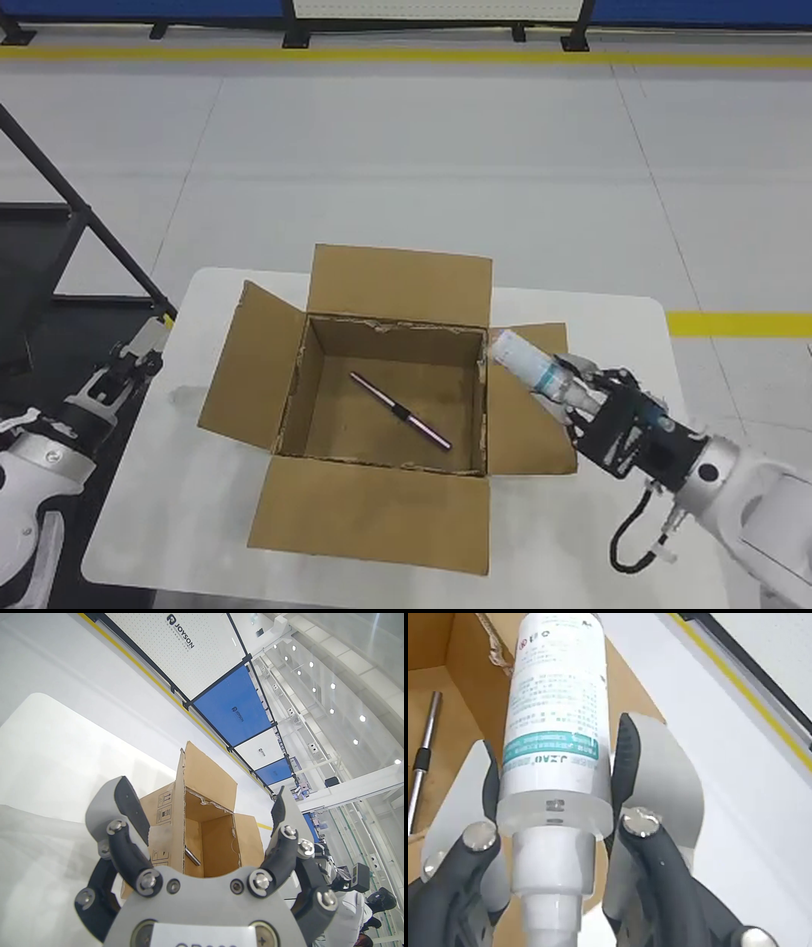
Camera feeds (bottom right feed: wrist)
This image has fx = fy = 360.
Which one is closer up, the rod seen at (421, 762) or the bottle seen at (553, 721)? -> The bottle
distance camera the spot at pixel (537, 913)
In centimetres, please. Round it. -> 10 cm
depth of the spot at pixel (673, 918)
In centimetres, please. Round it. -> 7 cm
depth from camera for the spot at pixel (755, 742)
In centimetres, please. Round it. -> 199 cm
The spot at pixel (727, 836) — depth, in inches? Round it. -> 62 in
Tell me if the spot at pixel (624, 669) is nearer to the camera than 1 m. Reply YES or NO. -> YES
